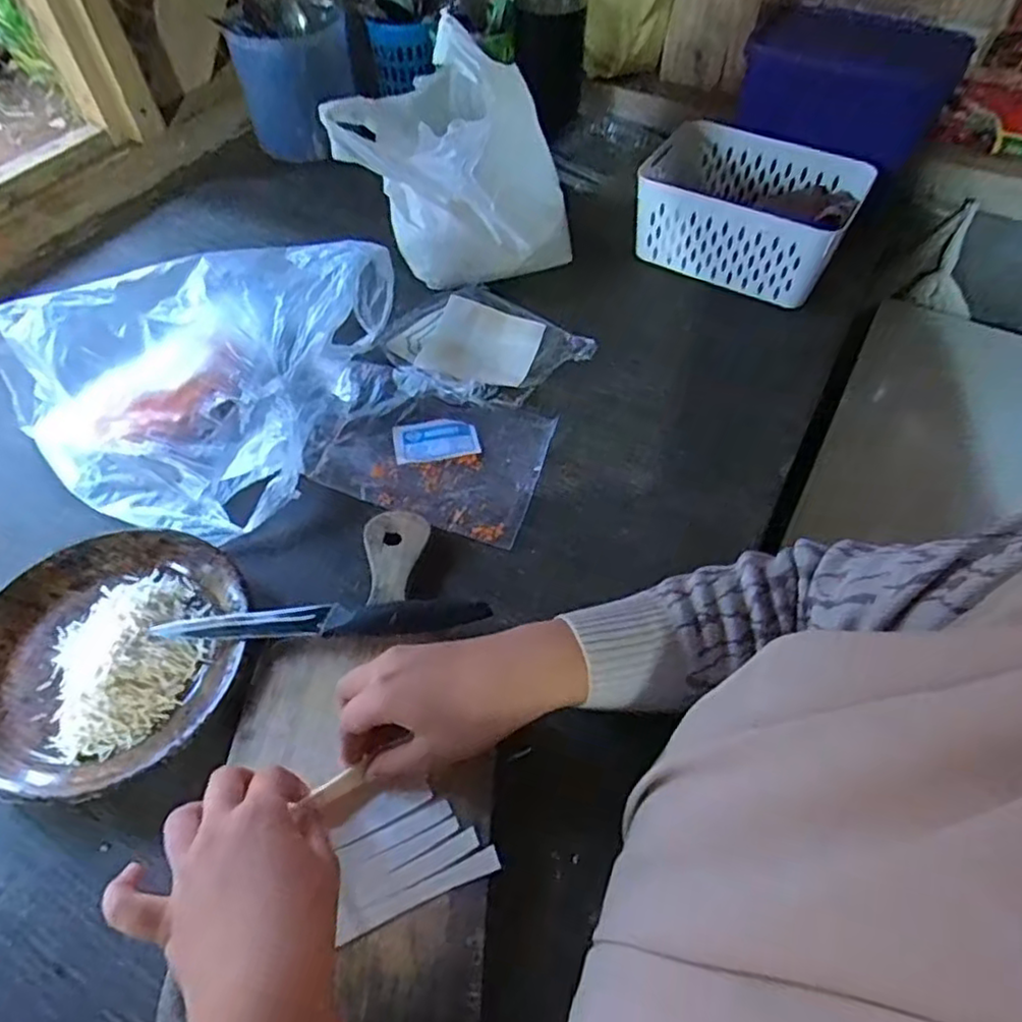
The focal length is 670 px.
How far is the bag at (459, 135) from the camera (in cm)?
64.7
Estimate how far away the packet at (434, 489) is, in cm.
55.7
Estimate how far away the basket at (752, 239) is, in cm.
72.4
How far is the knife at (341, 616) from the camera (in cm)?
44.9
